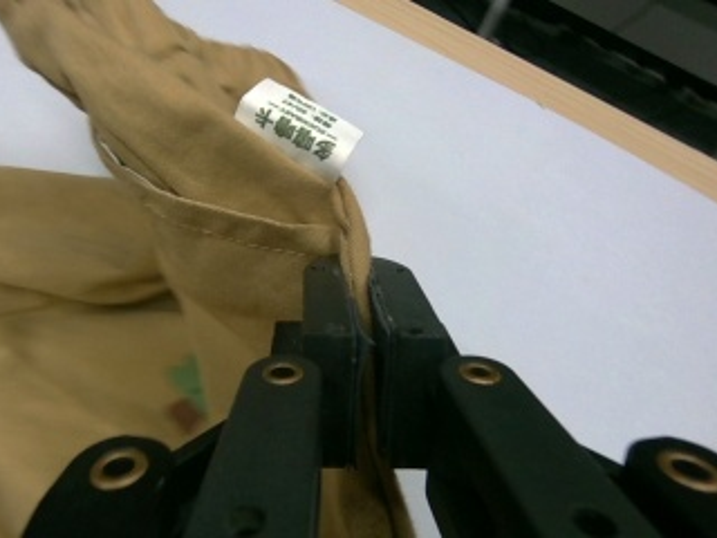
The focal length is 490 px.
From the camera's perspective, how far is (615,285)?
0.862 feet

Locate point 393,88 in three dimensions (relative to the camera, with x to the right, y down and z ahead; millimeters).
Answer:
(21, -114, 310)

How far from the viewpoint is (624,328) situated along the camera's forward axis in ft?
0.813

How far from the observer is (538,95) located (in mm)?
355

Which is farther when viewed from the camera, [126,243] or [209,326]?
[126,243]

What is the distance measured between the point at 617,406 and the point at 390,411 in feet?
0.594

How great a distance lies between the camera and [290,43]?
31.1 cm

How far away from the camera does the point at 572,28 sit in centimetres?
167.8

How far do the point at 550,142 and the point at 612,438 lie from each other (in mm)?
186

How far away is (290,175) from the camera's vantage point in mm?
143

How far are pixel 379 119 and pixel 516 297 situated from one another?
5.07 inches

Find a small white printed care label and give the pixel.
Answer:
[299,128]

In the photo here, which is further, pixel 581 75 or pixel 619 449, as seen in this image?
pixel 581 75

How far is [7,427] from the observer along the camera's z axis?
129 mm

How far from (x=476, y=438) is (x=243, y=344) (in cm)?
10.0

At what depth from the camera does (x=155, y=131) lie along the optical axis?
15.0 centimetres

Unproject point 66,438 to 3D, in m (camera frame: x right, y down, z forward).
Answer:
(-0.085, 0.050, 0.134)

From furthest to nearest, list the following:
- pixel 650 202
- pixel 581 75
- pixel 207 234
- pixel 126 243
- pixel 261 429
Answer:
pixel 581 75 → pixel 650 202 → pixel 126 243 → pixel 207 234 → pixel 261 429
